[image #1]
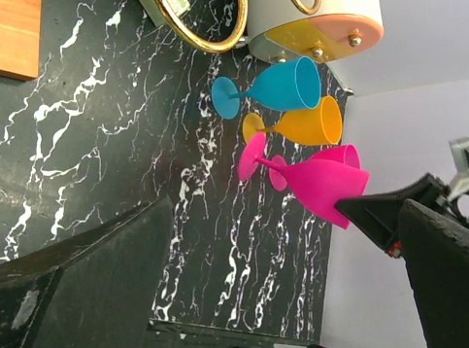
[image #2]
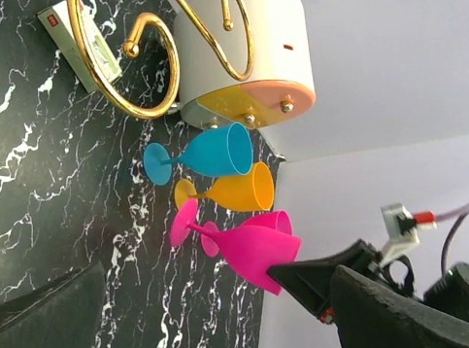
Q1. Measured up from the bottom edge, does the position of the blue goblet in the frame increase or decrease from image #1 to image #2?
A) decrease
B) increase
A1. A

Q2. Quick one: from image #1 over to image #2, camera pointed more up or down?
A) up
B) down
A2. A

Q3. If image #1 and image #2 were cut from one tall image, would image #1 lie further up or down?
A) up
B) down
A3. B

